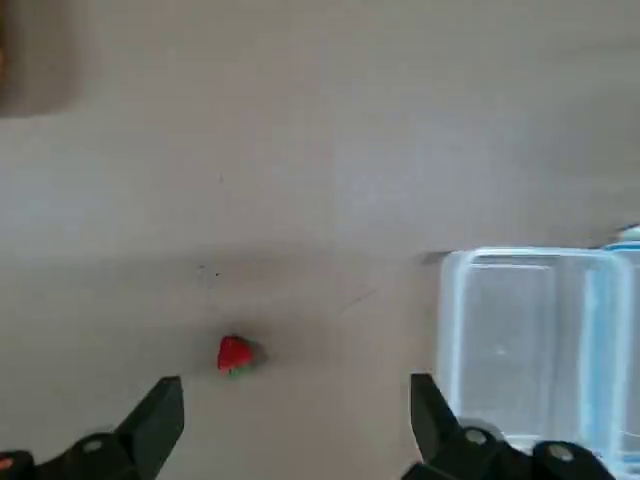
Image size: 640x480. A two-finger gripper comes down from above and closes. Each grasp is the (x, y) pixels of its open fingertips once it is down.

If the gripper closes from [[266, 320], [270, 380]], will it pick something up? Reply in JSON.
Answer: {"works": false, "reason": "misses"}

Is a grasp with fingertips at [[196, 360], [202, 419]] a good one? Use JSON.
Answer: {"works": false, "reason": "misses"}

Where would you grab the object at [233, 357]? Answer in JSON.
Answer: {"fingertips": [[212, 333], [259, 366]]}

